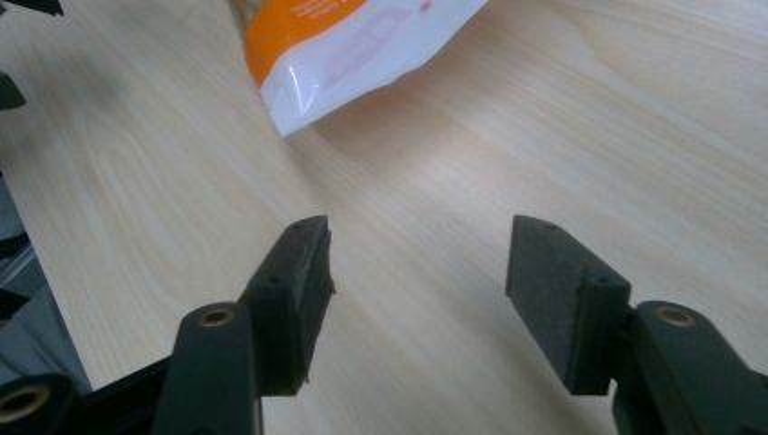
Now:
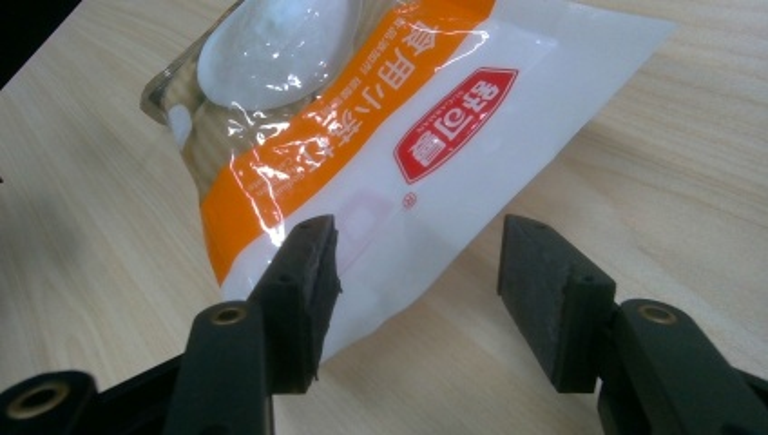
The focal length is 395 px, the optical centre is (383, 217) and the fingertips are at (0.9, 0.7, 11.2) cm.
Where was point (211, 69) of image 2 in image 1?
out of view
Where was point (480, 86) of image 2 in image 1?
out of view
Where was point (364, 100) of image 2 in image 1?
out of view
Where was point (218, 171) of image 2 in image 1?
[263, 0]
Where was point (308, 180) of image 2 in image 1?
[341, 7]
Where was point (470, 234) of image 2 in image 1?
[470, 11]
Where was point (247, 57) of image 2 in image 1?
out of view
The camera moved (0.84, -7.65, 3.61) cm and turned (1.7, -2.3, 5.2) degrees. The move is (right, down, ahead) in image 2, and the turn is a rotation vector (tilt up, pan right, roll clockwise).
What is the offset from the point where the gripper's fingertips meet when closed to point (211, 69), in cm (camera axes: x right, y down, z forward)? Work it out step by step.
Same point in image 1: out of view, so can't triangulate
Depth ≈ 18.8 cm
Right of the camera = (x - centre x) * depth / focal length = (211 - 383) * 18.8 / 395 = -8.2 cm
Down from the camera = (y - centre y) * depth / focal length = (69 - 217) * 18.8 / 395 = -7.0 cm
From the fingertips = (right, down, depth) - fingertips = (-8.2, -7.0, 18.8) - (0.9, 0.7, 11.2) = (-9.1, -7.7, 7.6) cm
Would closing now pinch that exact spot? no
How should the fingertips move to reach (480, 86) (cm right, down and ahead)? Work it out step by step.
Same point in image 1: out of view, so can't triangulate
Depth ≈ 13.0 cm
Right of the camera = (x - centre x) * depth / focal length = (480 - 383) * 13.0 / 395 = 3.2 cm
Down from the camera = (y - centre y) * depth / focal length = (86 - 217) * 13.0 / 395 = -4.3 cm
From the fingertips = (right, down, depth) - fingertips = (3.2, -4.3, 13.0) - (0.9, 0.7, 11.2) = (2.3, -5.0, 1.8) cm
Would closing now pinch that exact spot? no
